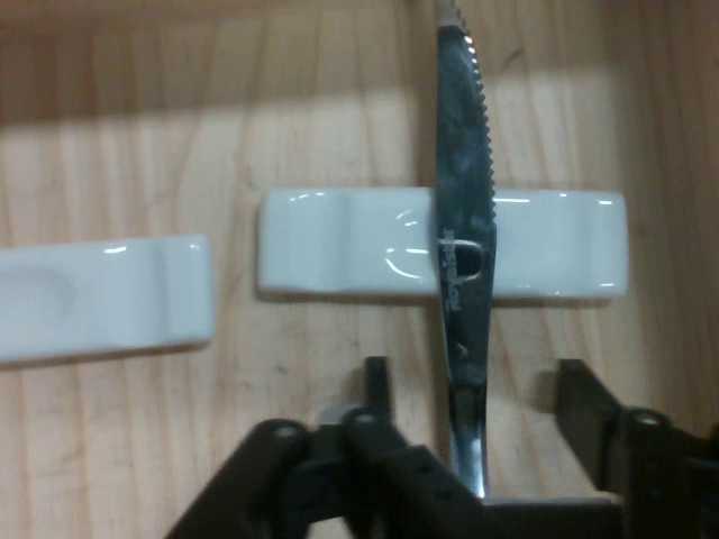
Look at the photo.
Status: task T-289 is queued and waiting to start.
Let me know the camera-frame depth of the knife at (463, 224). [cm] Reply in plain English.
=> Depth: 20.0 cm.
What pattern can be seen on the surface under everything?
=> Wood grain
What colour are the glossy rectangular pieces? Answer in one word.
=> White
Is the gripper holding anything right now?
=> No, its black fingers look open, with the metal knife lying between them but not gripped.
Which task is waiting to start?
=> The task waiting to start is T-289.
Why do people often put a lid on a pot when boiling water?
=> A lid traps heat and steam, so the water boils sooner.
